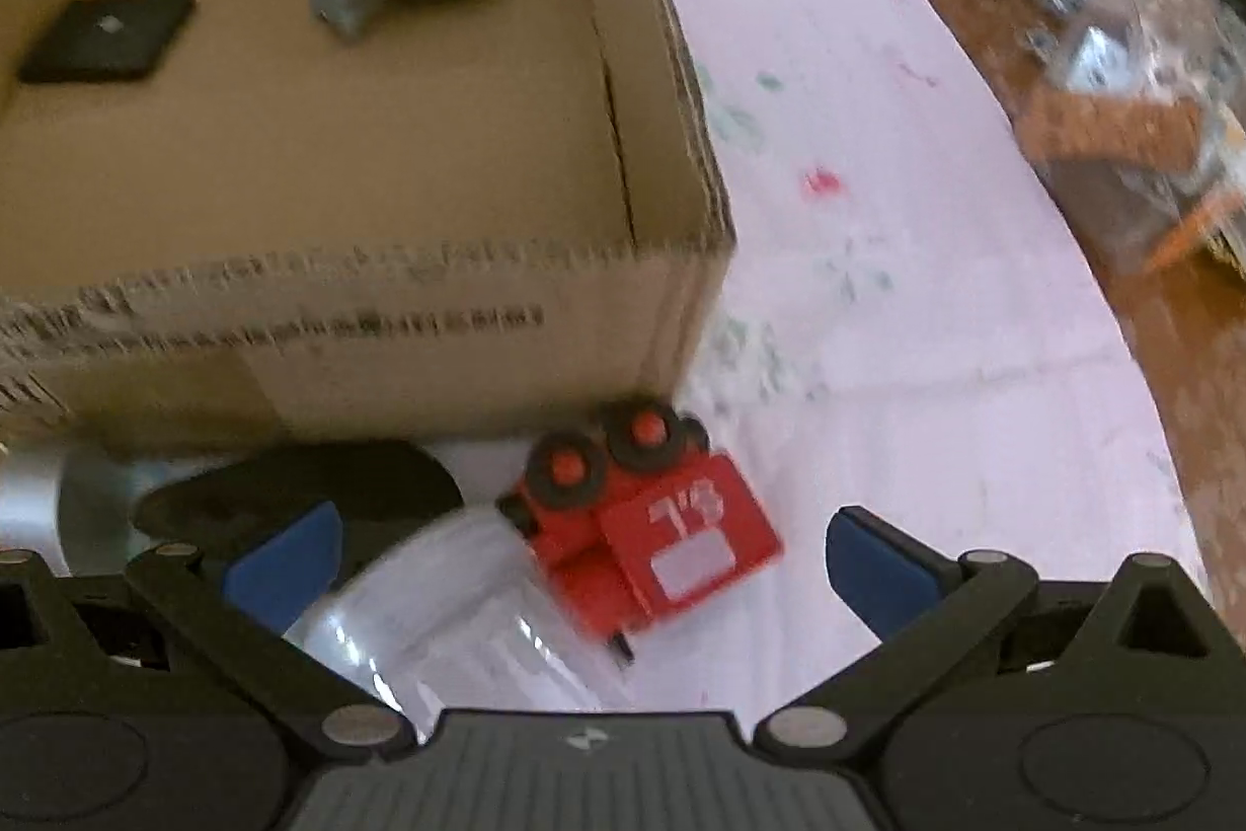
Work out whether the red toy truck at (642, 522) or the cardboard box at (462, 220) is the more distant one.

The cardboard box.

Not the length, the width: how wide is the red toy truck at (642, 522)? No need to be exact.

~48 mm.

